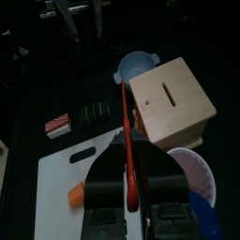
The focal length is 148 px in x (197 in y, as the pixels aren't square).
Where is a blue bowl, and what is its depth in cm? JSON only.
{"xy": [139, 64], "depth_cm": 51.6}
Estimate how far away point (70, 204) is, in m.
0.35
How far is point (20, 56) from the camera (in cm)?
68.1
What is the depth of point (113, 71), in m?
0.57
